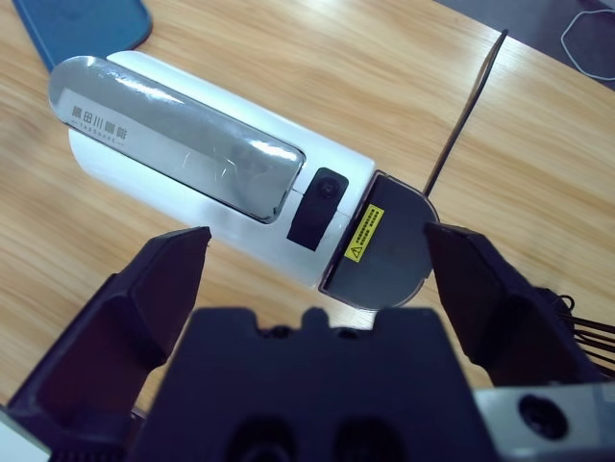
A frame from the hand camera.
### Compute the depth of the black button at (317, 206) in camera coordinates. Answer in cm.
16.8 cm

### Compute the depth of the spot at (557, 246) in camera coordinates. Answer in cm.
37.7 cm

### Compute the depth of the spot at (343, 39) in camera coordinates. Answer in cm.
39.7 cm

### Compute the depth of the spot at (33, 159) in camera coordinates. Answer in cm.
40.4 cm

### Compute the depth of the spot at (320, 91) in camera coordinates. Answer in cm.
39.6 cm

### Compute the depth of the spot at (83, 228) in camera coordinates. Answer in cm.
39.8 cm

